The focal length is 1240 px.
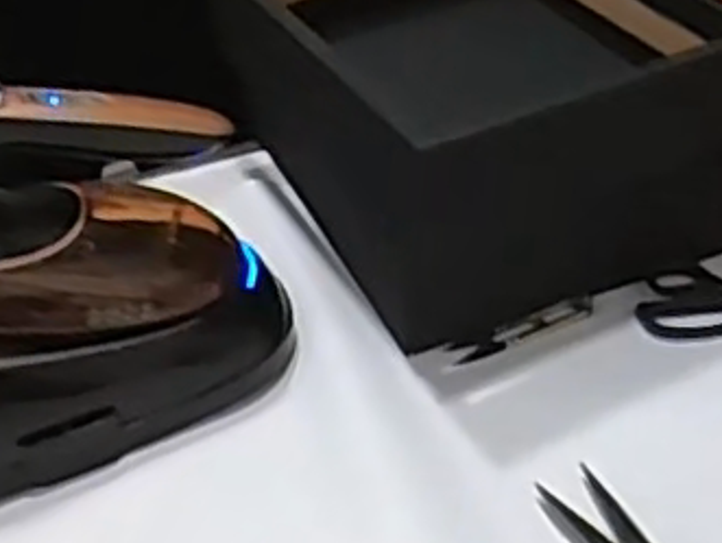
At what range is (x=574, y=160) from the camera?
0.76m

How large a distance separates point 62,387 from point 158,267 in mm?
88

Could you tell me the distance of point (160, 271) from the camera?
72.3cm

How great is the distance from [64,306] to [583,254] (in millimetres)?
323

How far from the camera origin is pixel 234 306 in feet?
2.43

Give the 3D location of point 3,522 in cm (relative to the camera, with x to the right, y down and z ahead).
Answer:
(-19.3, 13.6, 67.9)

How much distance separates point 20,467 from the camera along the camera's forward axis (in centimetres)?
69.0

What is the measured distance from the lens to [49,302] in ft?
2.23

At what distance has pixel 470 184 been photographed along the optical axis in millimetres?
752

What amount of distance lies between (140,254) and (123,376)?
75mm

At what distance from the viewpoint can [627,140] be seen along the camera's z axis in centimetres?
76.6

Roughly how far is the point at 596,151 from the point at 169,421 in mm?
307

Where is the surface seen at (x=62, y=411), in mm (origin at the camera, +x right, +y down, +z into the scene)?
(-163, 77, 691)

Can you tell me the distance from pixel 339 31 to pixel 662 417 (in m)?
0.36

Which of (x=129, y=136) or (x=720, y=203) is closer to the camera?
(x=129, y=136)

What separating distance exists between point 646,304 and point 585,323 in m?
0.04

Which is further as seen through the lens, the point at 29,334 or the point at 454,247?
the point at 454,247

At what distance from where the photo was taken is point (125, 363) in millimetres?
699

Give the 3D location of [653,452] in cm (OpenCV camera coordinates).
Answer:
(16.4, 10.2, 68.0)

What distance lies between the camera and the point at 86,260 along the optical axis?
2.257 ft
